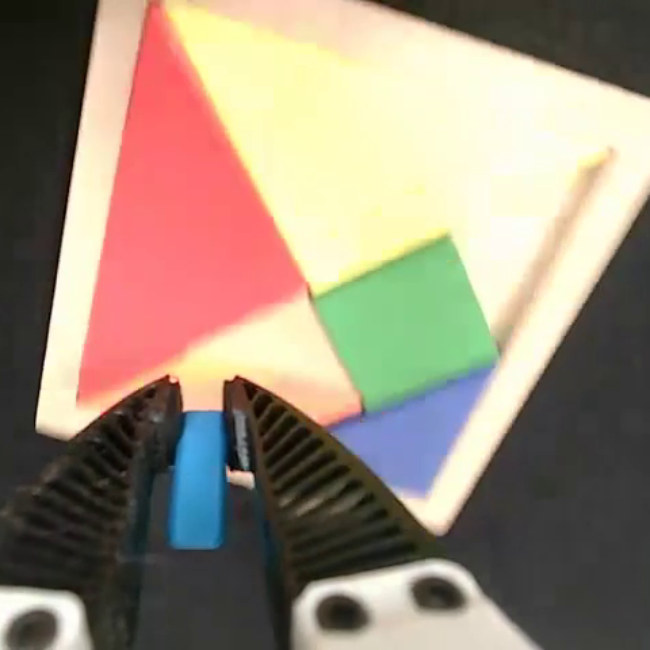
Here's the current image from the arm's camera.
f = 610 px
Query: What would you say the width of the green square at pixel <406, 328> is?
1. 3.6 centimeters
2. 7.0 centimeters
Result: 1
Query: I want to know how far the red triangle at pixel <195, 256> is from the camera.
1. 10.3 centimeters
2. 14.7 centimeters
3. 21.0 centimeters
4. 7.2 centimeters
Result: 2
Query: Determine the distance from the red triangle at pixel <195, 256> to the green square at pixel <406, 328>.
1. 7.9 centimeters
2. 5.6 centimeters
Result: 2
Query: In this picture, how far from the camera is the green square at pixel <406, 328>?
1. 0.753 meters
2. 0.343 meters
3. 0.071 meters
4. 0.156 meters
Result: 4
